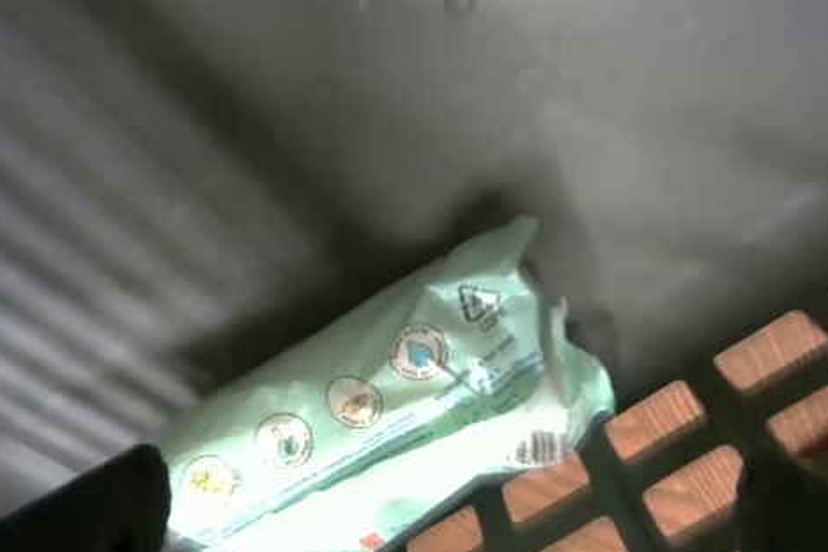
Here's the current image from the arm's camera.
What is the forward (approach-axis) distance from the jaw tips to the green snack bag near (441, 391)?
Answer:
3.2 centimetres
